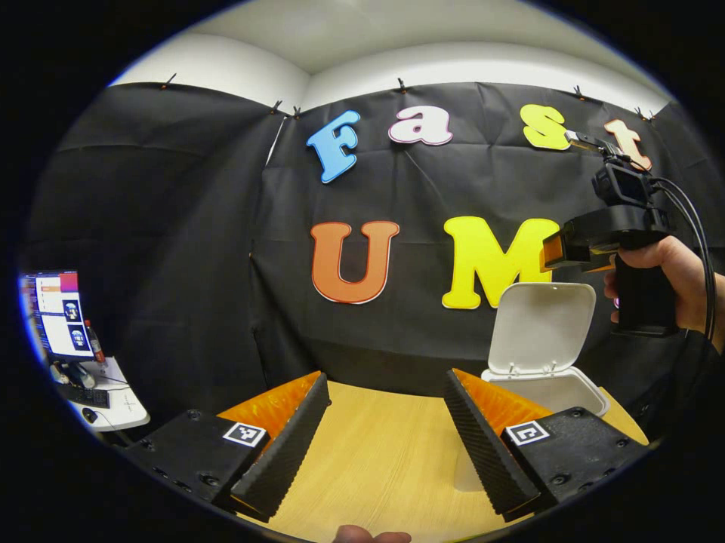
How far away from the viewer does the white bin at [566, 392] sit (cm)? 26.7cm.
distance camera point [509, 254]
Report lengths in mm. 561mm.
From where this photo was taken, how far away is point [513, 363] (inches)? 12.8in.
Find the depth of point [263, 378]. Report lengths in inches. 30.6in.
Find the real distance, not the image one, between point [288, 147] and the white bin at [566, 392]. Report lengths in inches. 48.3in.
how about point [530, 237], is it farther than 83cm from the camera No.
